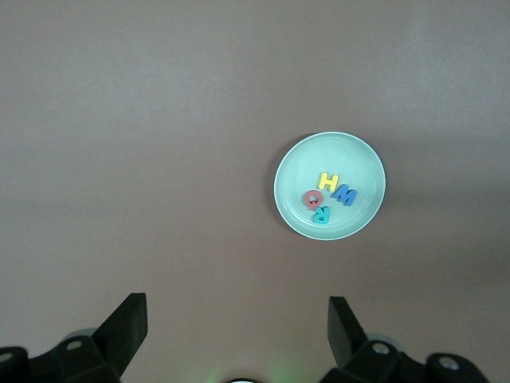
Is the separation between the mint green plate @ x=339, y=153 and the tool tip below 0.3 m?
No

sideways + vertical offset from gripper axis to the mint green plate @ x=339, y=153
0.157 m to the right, 0.102 m up

